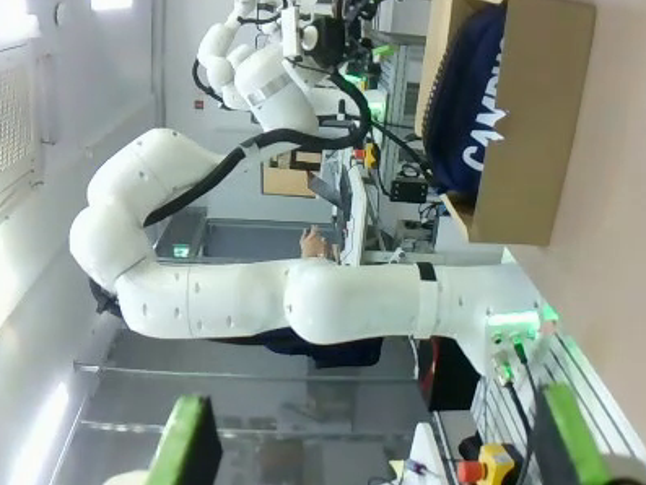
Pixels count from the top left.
In this image, the depth of the spot at pixel column 233, row 401 is roughly 4.21 m.
Judging by eye, the spot at pixel column 279, row 90 is 1.00 m from the camera.
Along the camera's viewing axis, the spot at pixel column 617, row 218 is 0.43 m out.
Going straight from the spot at pixel column 628, row 51 to the spot at pixel column 523, row 401 covers 0.59 m.
Seen from the camera, the spot at pixel column 545, row 313 lies at a depth of 0.80 m.
The straight-line distance between the spot at pixel column 279, row 90 and the spot at pixel column 233, row 401 is 3.58 m.
